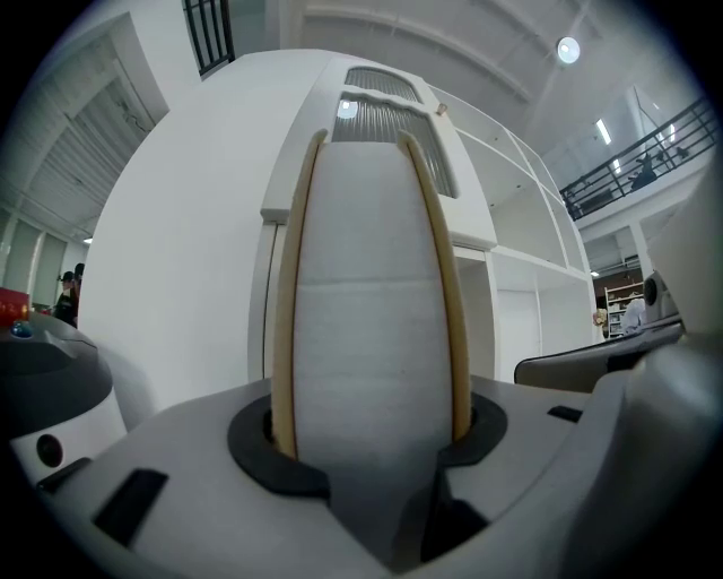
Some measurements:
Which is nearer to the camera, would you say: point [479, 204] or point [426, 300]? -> point [426, 300]
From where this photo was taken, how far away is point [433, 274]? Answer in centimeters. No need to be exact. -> 7
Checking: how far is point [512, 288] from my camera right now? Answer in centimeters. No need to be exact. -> 48
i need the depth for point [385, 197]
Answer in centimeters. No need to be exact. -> 8
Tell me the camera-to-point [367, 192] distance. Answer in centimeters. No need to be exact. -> 8
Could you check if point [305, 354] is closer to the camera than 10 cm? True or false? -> true
